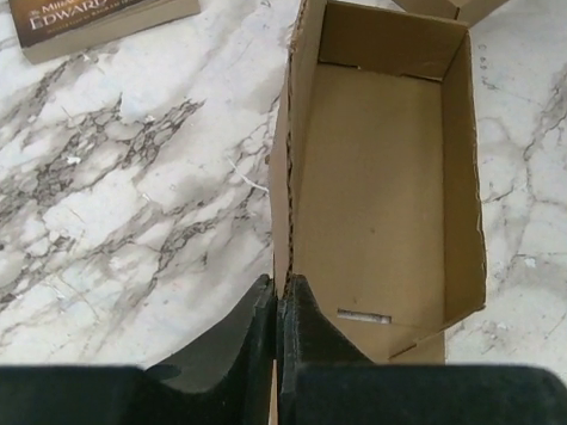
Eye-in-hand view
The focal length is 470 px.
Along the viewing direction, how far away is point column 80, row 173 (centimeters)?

30.2

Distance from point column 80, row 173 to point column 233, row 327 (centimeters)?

24.2

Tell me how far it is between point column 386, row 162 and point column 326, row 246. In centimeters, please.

6.8

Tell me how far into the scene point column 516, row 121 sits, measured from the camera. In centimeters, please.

31.2

